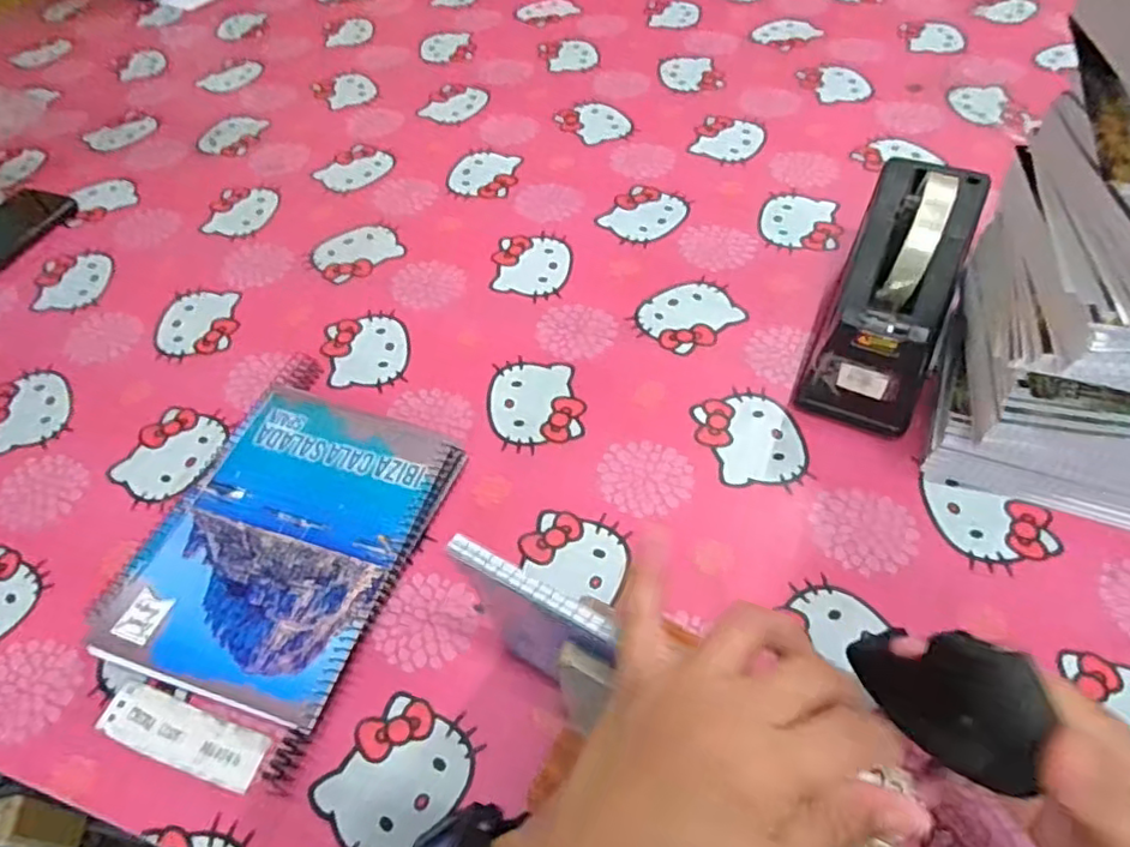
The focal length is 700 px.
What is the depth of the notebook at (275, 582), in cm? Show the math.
Endpoints: (350, 411), (189, 693)
True size ≈ 21.1 cm
Size in the image = √((350 - 189)² + (693 - 411)²) = 325 px
Depth = focal length × true size / size in the image = 700 × 21.1 / 325 = 45.4 cm
